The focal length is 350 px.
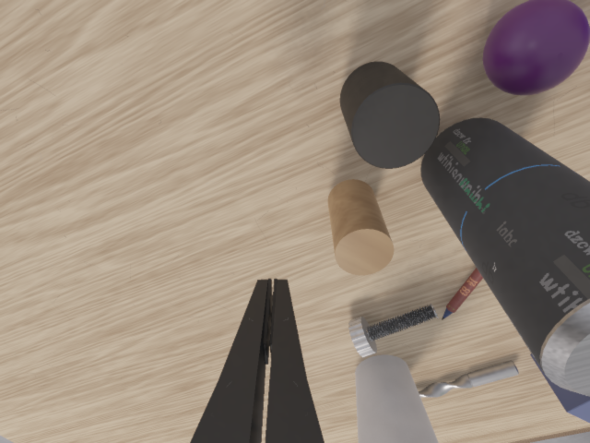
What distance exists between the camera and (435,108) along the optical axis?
0.468 ft

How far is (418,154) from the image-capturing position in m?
0.15

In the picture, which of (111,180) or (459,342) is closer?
(111,180)

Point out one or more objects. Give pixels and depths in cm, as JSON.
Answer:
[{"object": "cylinder", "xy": [359, 229], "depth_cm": 17.3}, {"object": "cup", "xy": [390, 403], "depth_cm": 27.0}, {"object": "can", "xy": [521, 236], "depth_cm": 12.0}, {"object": "bolt", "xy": [399, 323], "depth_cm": 26.4}, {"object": "ball", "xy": [536, 46], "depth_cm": 14.3}]

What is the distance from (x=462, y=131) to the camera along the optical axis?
0.18 meters

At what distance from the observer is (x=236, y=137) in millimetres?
204

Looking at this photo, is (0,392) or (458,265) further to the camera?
(0,392)

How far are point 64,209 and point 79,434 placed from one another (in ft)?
1.00

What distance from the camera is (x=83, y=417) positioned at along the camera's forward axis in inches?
14.69

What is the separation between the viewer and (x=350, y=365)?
12.56 inches

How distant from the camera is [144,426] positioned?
382 mm

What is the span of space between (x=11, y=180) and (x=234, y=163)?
0.14 metres

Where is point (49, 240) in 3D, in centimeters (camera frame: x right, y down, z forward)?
(-17.1, 1.3, 24.6)

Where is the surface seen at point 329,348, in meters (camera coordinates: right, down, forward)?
(0.030, 0.110, 0.307)

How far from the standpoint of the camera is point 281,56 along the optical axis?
0.18m

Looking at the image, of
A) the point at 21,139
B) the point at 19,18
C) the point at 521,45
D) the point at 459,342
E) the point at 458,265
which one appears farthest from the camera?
the point at 459,342

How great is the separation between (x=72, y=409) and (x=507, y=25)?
47.5 centimetres

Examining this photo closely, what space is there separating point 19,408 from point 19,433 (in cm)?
5.5
